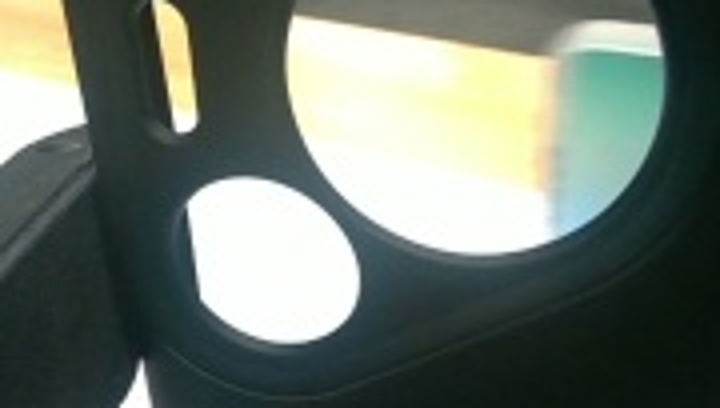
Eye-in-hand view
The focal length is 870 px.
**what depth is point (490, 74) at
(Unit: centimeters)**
43.4

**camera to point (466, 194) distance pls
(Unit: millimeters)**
358

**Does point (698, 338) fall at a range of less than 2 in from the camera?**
nope

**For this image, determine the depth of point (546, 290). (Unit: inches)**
3.1

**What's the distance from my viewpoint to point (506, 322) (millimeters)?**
82

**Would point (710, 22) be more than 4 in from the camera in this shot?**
nope

